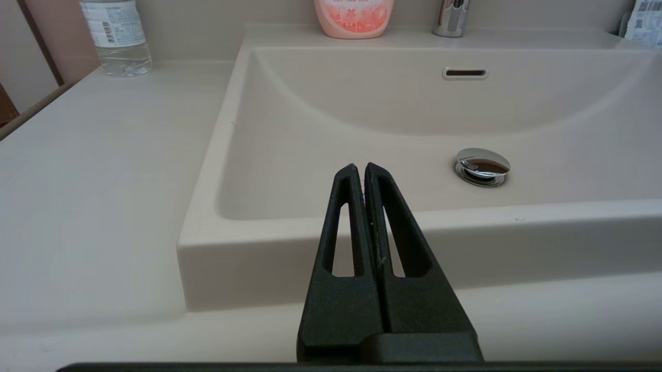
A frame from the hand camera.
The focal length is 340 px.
**Question:** To guide a person at the camera from the chrome drain plug to the pink soap bottle seen at (354, 19), do I say go left or right?
A) left
B) right
**Answer:** A)

**Question:** The arm must reach the chrome drain plug, starting from the pink soap bottle seen at (354, 19); which direction across the image is that, right or left?
A) left
B) right
**Answer:** B)

**Question:** Would a line sliding down from the top of the photo reach the chrome drain plug before the pink soap bottle seen at (354, 19)?
A) no
B) yes
**Answer:** A)

